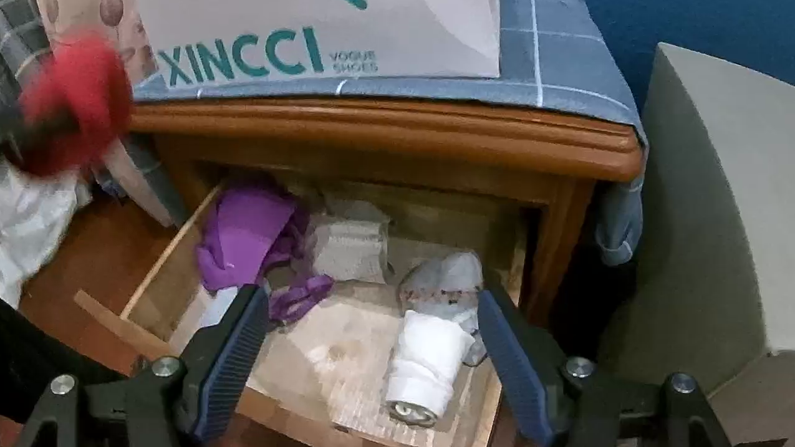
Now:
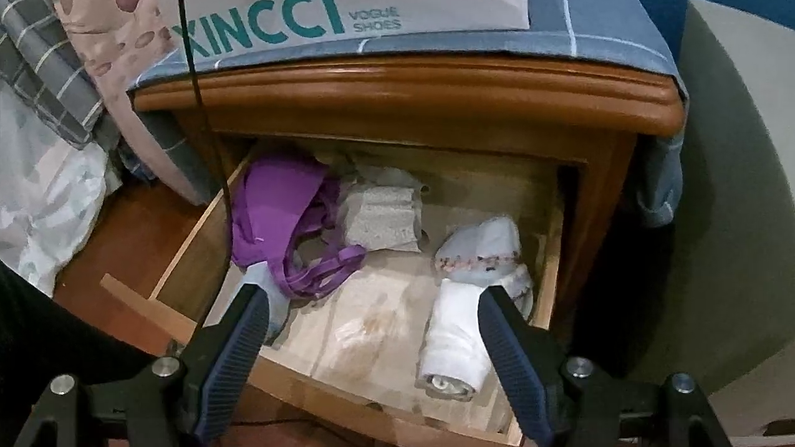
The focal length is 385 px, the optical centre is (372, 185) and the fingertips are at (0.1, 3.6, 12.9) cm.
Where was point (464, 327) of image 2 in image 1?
[427, 357]
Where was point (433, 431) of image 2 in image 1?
out of view
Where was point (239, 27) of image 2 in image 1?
[223, 58]
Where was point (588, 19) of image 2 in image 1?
[556, 68]
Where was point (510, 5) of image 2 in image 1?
[482, 55]
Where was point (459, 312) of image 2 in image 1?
[423, 342]
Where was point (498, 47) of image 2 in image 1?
[469, 96]
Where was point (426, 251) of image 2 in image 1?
[391, 283]
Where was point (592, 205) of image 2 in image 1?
[553, 244]
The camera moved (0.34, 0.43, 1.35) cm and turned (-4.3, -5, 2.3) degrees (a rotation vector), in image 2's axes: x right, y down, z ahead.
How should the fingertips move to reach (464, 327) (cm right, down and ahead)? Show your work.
Same point in image 1: (427, 357)
Lens distortion: small
With the camera's turn undone = (427, 357) rotated by (4.3, 5, -2.3) degrees = (466, 323)
Disparity in y = 323 - 327 = -4 px, too small to triangulate
Depth: about 27.1 cm
Right of the camera: about 6.9 cm
Down from the camera: about 10.8 cm
From the fingertips = (right, down, depth) - fingertips = (6.9, 10.8, 27.1) - (0.1, 3.6, 12.9) = (6.8, 7.2, 14.2) cm
Is that point where the fingertips would close? no
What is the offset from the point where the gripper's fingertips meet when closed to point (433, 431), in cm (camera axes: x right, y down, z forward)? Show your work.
Same point in image 1: out of view, so can't triangulate
Depth: about 16.5 cm
Right of the camera: about 3.1 cm
Down from the camera: about 12.5 cm
From the fingertips = (right, down, depth) - fingertips = (3.1, 12.5, 16.5) - (0.1, 3.6, 12.9) = (3.0, 8.9, 3.6) cm
Is that point where the fingertips would close? no
